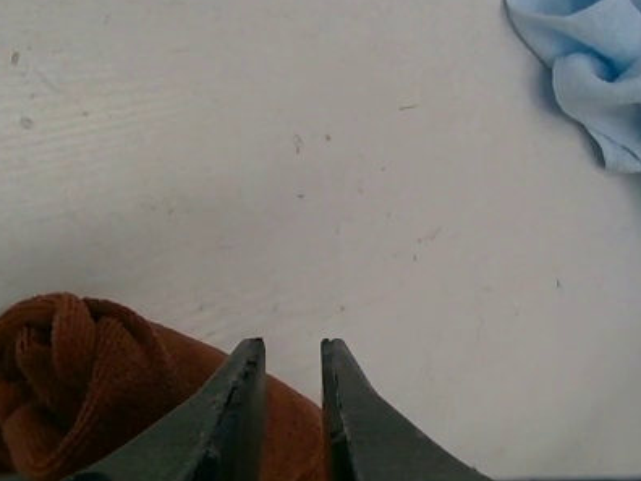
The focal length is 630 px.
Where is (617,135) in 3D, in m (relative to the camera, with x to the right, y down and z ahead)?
(0.172, -0.061, 0.362)

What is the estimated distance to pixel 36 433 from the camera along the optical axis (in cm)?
14.5

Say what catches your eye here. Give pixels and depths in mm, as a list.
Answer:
- brown towel [76, 368]: 143 mm

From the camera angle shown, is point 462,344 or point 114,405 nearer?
point 114,405

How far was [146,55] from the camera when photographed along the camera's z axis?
208mm

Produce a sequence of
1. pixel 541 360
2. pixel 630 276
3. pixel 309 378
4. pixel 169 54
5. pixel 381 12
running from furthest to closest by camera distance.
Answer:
1. pixel 630 276
2. pixel 541 360
3. pixel 381 12
4. pixel 309 378
5. pixel 169 54

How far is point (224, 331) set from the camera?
0.22 meters

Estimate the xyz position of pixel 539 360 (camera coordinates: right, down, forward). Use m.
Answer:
(0.118, 0.064, 0.337)

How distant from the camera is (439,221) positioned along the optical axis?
0.955 feet

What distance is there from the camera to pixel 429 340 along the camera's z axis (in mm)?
286

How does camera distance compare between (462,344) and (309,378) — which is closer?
(309,378)

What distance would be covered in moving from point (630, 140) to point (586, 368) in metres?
0.14

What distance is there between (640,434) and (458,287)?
204 millimetres

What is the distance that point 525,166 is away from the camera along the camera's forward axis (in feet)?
1.09

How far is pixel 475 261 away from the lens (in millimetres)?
306

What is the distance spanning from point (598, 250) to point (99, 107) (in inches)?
11.73

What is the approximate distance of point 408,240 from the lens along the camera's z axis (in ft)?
0.92
